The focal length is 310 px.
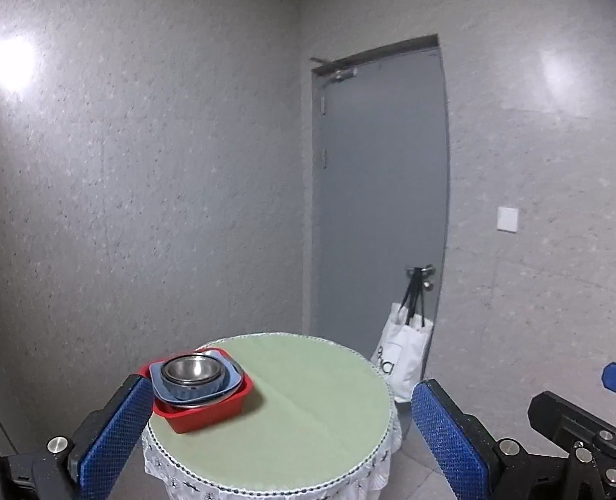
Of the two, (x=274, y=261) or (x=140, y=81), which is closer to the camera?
(x=140, y=81)

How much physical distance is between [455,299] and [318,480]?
3.691 feet

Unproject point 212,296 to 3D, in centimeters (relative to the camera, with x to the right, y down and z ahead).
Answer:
(-49.6, 23.8, 158.0)

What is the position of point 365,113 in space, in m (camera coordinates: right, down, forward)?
(0.330, -0.772, 1.638)

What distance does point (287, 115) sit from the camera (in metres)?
1.701

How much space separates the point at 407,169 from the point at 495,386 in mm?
1116

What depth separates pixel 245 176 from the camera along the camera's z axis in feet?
5.234

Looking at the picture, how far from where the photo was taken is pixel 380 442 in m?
0.495

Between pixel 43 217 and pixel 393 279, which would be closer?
pixel 43 217

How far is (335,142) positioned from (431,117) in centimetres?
65.2

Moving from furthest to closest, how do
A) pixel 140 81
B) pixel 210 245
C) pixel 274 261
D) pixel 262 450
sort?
pixel 274 261, pixel 210 245, pixel 140 81, pixel 262 450

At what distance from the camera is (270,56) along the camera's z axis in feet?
5.106

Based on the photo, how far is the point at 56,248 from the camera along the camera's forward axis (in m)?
1.019

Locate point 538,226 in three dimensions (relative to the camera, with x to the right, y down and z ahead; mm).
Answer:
(909, -124, 994)

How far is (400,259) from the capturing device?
62.65 inches

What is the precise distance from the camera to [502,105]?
1.024 metres

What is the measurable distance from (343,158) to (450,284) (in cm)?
94.2

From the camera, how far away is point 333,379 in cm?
69.6

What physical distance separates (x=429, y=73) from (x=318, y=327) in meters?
1.732

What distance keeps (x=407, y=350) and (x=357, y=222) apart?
0.774m

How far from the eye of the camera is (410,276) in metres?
1.547

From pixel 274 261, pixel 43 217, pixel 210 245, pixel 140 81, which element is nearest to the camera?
pixel 43 217

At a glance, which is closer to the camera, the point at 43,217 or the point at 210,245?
the point at 43,217
